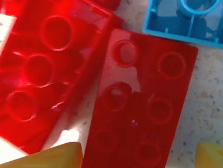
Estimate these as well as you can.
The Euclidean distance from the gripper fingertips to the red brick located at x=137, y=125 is 1.9 cm.
